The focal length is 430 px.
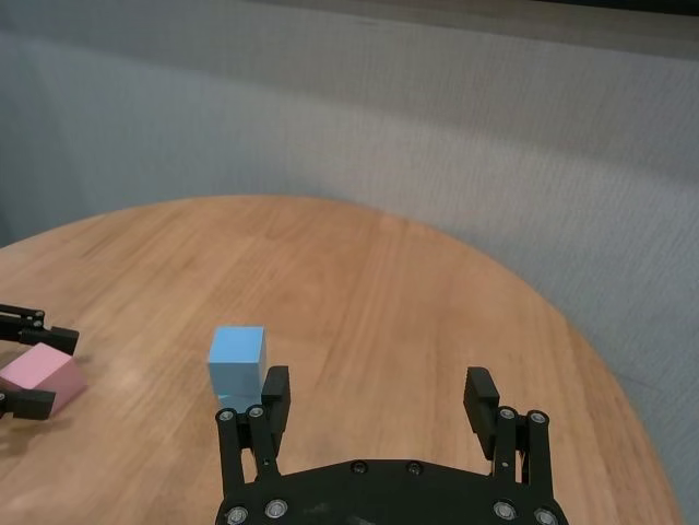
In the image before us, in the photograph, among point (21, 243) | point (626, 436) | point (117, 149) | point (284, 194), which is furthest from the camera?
point (117, 149)

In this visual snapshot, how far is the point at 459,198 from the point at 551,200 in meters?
0.095

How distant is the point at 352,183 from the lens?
54.3cm

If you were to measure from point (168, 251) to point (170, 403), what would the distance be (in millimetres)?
195

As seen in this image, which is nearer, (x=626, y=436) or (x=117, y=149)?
(x=626, y=436)

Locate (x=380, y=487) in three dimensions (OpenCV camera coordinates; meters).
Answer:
(0.007, 0.052, 0.101)

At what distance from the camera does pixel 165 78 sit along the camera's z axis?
60.4 cm

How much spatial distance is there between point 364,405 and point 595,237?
0.301 metres

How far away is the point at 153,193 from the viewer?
746 millimetres

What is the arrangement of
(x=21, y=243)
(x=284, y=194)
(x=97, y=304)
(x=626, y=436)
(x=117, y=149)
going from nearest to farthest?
(x=626, y=436)
(x=97, y=304)
(x=21, y=243)
(x=284, y=194)
(x=117, y=149)

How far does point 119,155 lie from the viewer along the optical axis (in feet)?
2.423

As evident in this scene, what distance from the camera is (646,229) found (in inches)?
16.05

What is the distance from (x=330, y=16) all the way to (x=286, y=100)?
112 millimetres

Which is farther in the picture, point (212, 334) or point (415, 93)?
point (415, 93)

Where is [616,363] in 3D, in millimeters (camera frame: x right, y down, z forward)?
(306, 113, 489)

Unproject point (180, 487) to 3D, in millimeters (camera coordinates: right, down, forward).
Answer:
(-98, 130, 249)

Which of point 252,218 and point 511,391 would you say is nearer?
point 511,391

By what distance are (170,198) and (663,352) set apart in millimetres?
728

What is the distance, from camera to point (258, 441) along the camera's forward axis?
0.131 metres

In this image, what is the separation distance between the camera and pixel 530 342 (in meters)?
0.363

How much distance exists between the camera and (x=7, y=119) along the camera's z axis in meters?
0.854

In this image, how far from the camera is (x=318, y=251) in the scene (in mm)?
460

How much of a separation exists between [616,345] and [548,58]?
31.5 cm
